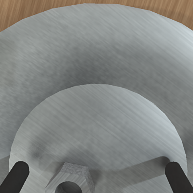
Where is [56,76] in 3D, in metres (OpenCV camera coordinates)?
(-0.024, -0.012, 0.122)

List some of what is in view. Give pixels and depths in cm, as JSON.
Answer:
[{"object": "plate", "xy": [102, 102], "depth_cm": 12.5}, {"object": "nut", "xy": [72, 175], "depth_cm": 11.7}]

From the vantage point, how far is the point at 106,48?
0.376 feet

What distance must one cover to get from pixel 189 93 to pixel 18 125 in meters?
0.107

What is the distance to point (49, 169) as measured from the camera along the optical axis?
132 mm

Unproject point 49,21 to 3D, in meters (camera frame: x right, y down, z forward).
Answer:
(-0.026, -0.042, 0.111)

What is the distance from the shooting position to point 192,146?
0.400ft

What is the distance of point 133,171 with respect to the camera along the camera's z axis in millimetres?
128

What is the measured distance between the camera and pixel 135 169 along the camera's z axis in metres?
0.128

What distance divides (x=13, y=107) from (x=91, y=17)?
0.072 m

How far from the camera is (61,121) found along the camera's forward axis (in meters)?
0.128

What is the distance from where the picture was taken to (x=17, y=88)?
0.402ft

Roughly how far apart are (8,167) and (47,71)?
0.230 feet

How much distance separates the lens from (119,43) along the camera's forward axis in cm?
11.3

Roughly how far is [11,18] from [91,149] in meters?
0.098
